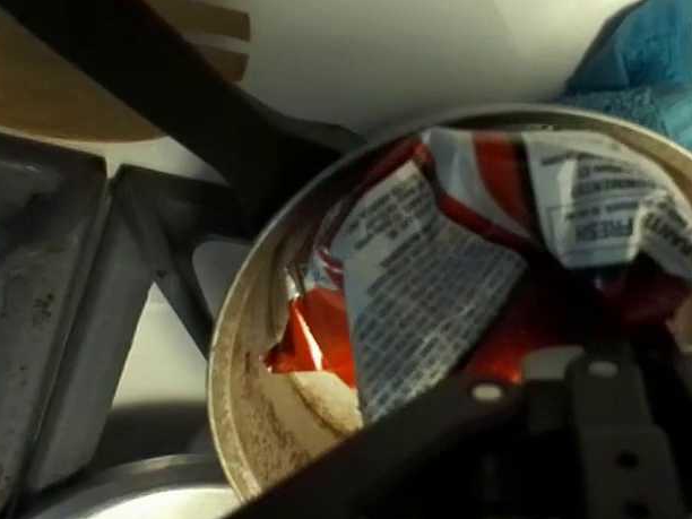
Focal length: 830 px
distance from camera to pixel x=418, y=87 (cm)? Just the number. 27.3
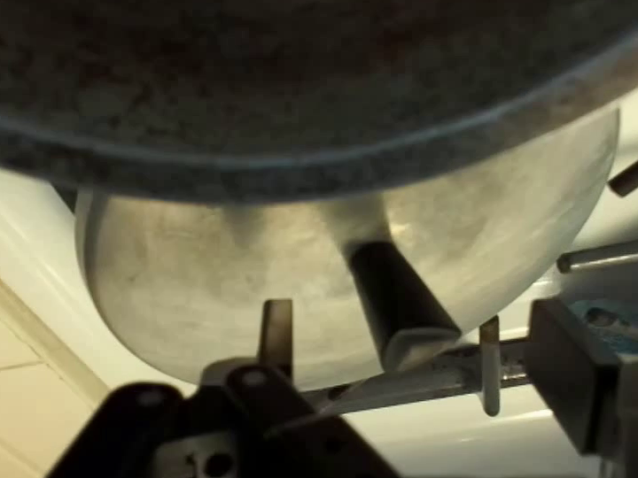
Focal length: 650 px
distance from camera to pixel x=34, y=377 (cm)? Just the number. 28.0
